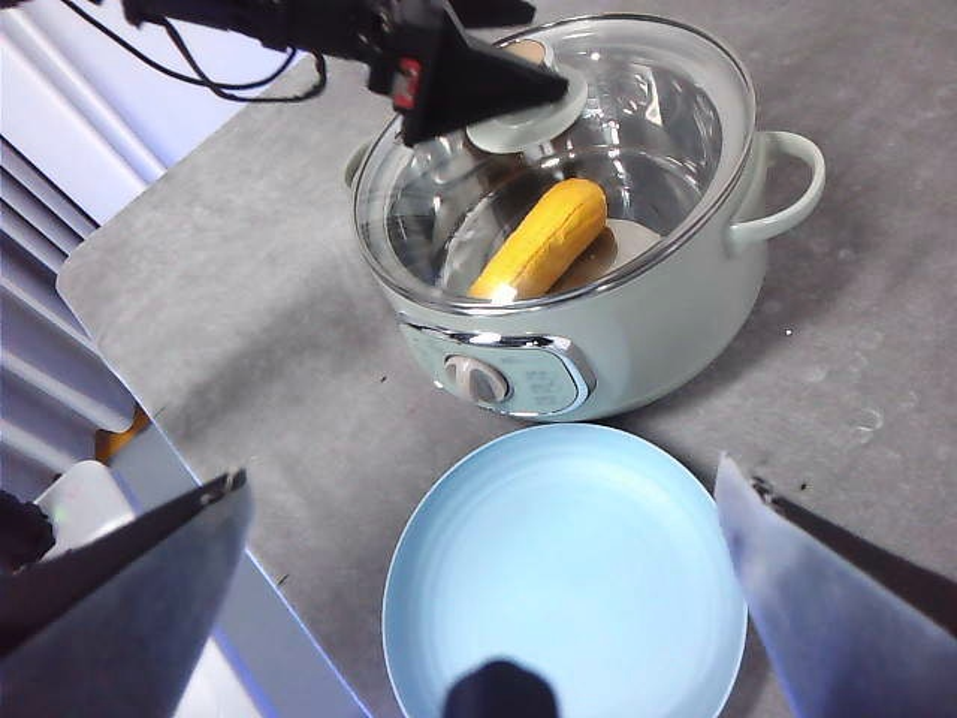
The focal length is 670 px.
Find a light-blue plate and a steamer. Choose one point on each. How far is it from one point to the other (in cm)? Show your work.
Light-blue plate: at (561, 569), depth ≈ 39.2 cm
Steamer: at (672, 329), depth ≈ 36.5 cm
Difference in the image plane ≈ 14.9 cm
Depth difference = 39.2 - 36.5 = 2.7 cm
Distance = √(difference in the image plane² + depth difference²) = √(14.9² + 2.7²) = 15.1 cm
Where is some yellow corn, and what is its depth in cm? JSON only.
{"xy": [543, 240], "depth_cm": 42.9}
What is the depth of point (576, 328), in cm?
34.6
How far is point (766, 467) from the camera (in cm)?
39.0
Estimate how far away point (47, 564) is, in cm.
9.1
